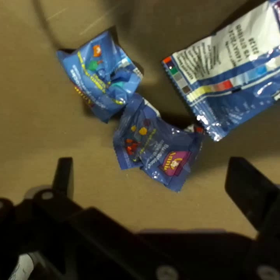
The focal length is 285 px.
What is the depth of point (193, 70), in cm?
19.2
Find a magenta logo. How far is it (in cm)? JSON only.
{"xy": [175, 163], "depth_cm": 22.5}
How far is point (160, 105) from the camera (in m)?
0.221
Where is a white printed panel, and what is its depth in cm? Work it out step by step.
Pixel: (234, 46)
Edges: (221, 29), (240, 64)
Size in pixels = √((240 − 221)² + (64 − 29)²) = 40 px
Actual size ≈ 2.4 cm
Depth = focal length × actual size ÷ size in pixels = 285 × 2.4 ÷ 40 = 17.1 cm
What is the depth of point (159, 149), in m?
0.227
